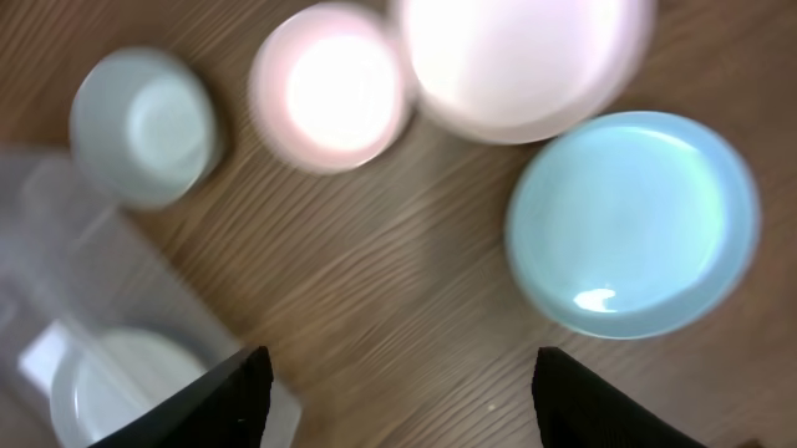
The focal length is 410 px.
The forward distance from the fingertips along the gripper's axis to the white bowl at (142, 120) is 304 mm.
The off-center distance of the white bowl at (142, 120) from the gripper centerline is 236 mm to the left.
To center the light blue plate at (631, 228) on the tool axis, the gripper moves 198 mm to the right and 74 mm down.
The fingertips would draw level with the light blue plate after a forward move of 236 mm.
